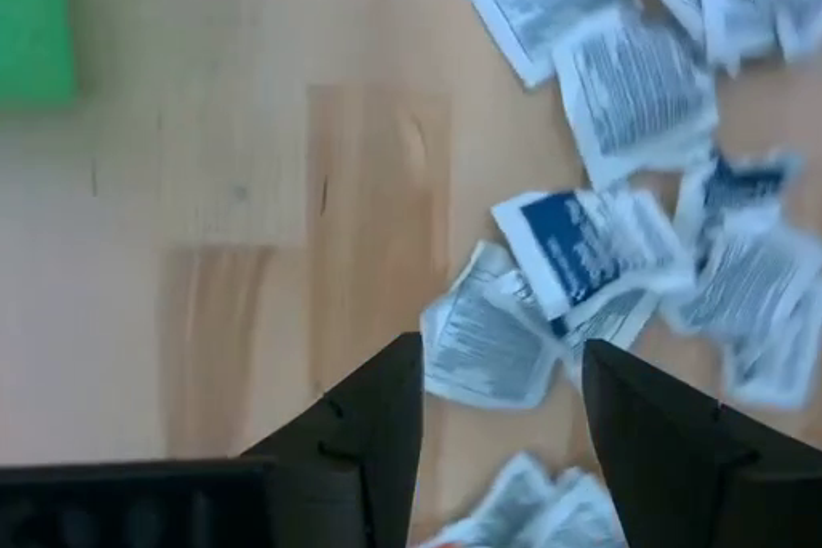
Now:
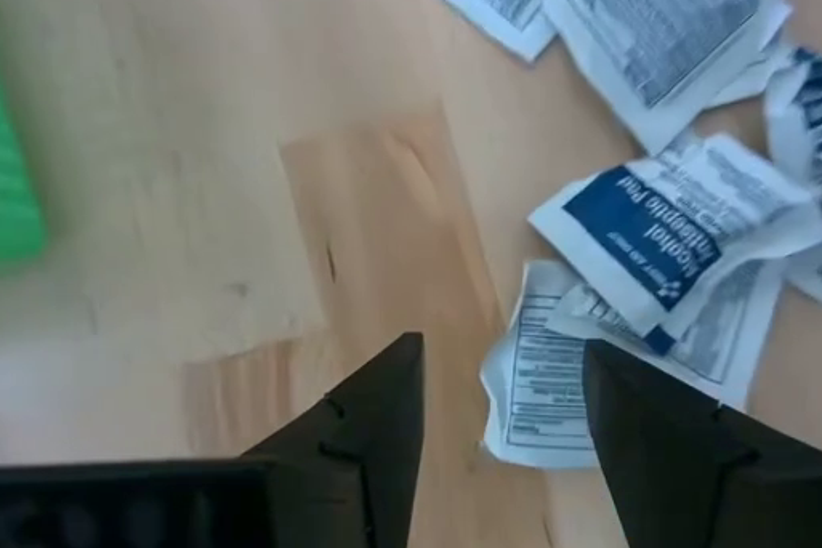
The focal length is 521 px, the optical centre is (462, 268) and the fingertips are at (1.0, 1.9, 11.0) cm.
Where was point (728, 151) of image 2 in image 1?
[647, 206]
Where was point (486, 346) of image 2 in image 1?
[430, 298]
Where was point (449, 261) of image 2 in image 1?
[420, 223]
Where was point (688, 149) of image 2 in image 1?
[621, 195]
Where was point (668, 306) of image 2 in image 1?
[572, 305]
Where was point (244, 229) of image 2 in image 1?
[256, 144]
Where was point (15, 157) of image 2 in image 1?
[62, 12]
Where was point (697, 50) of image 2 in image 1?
[650, 126]
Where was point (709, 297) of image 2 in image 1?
[601, 306]
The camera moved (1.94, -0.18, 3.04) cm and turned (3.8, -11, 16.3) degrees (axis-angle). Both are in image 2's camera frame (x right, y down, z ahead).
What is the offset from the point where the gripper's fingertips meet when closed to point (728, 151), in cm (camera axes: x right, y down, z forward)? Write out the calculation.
In image 1: (647, 206)
Lens distortion: small
Without the rotation = (647, 206) rotated by (-3.8, 11, -16.3) degrees = (743, 168)
Shift in y = 168 − 151 = 17 px
Pixels from centre = 168 − 268 = -100 px
Depth = (focal length × move down − pixels from centre × move ahead) ÷ shift = (521 × (-0.18) − (-100) × 3.04) ÷ 17 = (-93.78 − (-304)) ÷ 17 = 210.22 ÷ 17 = 12.4 cm
Right of the camera = (x − centre x) × depth ÷ focal length = (728 − 462) × 12.4 ÷ 521 = 6.3 cm
Down from the camera = (y − centre y) × depth ÷ focal length = (151 − 268) × 12.4 ÷ 521 = -2.8 cm
From the fingertips = (right, down, depth) − fingertips = (6.3, -2.8, 12.4) − (1.0, 1.9, 11.0) = (5.3, -4.7, 1.4) cm
Between the fingers? no
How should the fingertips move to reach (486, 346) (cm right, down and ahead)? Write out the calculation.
In image 1: (430, 298)
Lens distortion: small
Without the rotation = (430, 298) rotated by (-3.8, 11, -16.3) degrees = (544, 326)
Shift in x = 544 − 486 = 58 px
Pixels from centre = 544 − 462 = 82 px
Depth = (focal length × move right − pixels from centre × move ahead) ÷ shift = (521 × 1.94 − 82 × 3.04) ÷ 58 = (1010.74 − 249.28) ÷ 58 = 761.46 ÷ 58 = 13.1 cm
Right of the camera = (x − centre x) × depth ÷ focal length = (486 − 462) × 13.1 ÷ 521 = 0.6 cm
Down from the camera = (y − centre y) × depth ÷ focal length = (346 − 268) × 13.1 ÷ 521 = 2.0 cm
From the fingertips = (right, down, depth) − fingertips = (0.6, 2.0, 13.1) − (1.0, 1.9, 11.0) = (-0.4, 0.1, 2.1) cm
Between the fingers? no
